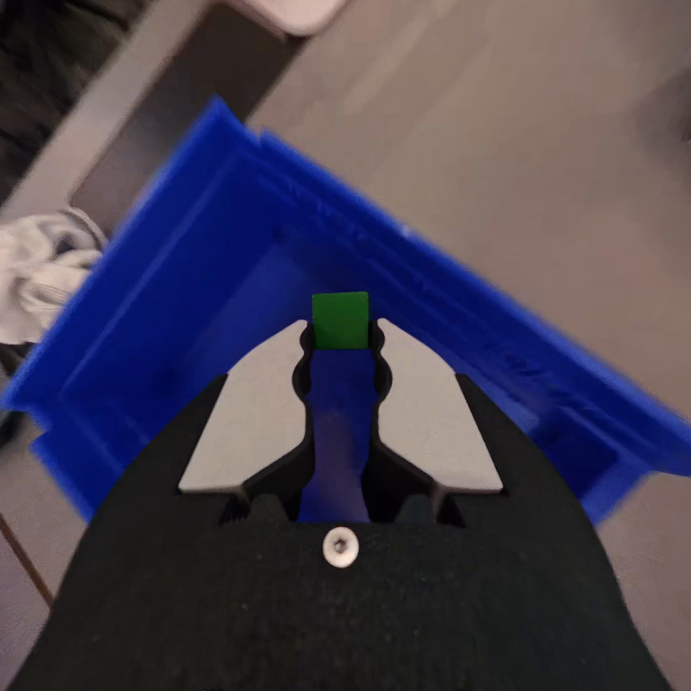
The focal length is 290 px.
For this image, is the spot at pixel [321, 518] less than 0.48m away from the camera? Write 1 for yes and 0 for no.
1
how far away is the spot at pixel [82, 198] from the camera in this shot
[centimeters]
I'd estimate 30.0cm.
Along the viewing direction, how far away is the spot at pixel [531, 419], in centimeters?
Approximately 20.4cm.
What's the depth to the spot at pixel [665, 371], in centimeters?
I'd say 19.2cm.
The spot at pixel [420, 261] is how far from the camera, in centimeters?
The spot at pixel [420, 261] sits about 13.6cm away.
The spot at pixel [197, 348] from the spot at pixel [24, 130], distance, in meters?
It's about 1.898m.
